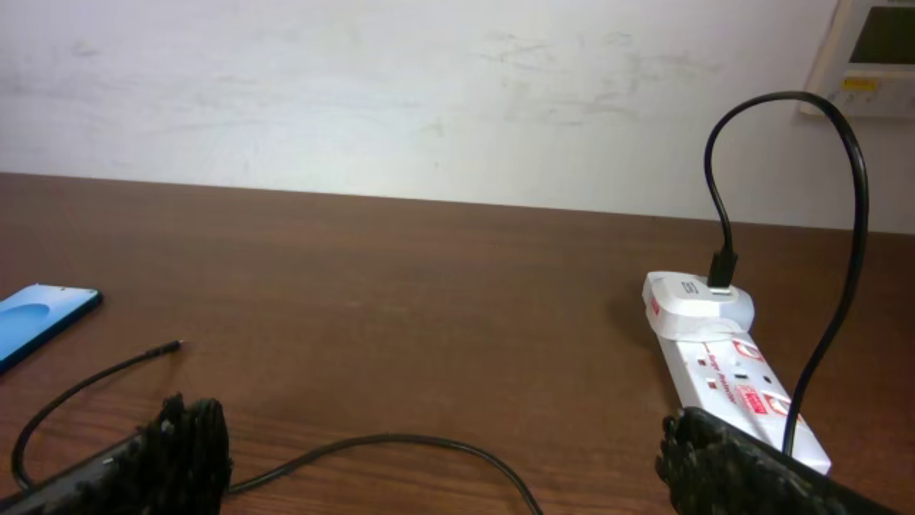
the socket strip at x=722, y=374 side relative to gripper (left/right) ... right
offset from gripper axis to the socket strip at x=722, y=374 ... right: 18.4 cm, down: 13.5 cm
